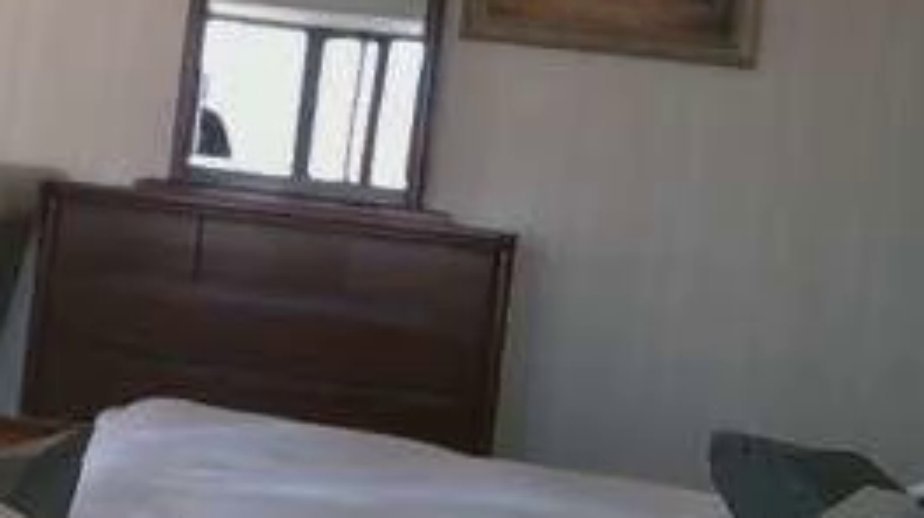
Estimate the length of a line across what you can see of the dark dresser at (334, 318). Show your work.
True size ≈ 111.9 cm
Opposite edges: (37, 296), (502, 331)
Apparent size = √((502 - 37)² + (331 - 296)²) = 466 px
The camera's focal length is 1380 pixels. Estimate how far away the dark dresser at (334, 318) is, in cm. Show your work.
Depth = focal length · true size / apparent size = 1380 · 111.9 / 466 = 331.4 cm
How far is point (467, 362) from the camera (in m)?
3.266
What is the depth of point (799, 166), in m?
3.683
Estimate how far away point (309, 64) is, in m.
3.754
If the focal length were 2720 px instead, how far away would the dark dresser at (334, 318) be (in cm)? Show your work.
Depth = focal length · true size / apparent size = 2720 · 111.9 / 466 = 653.2 cm
